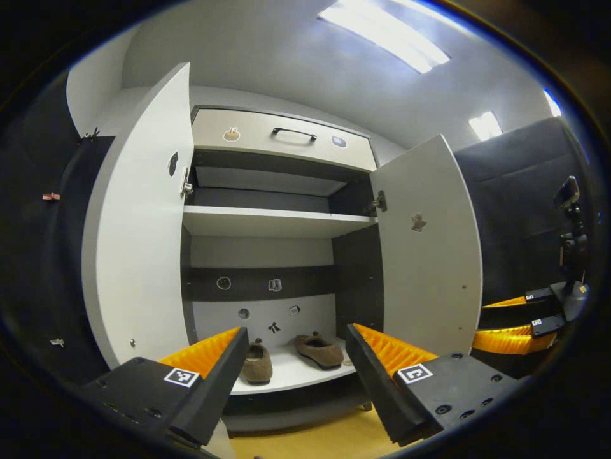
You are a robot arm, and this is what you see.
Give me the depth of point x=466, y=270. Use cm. 26.5 centimetres
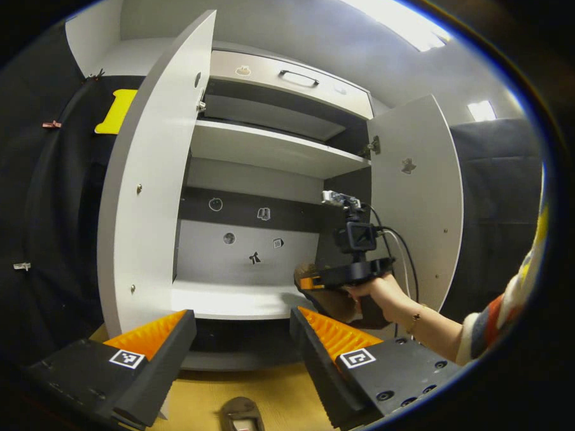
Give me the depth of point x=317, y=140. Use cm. 74.5 centimetres
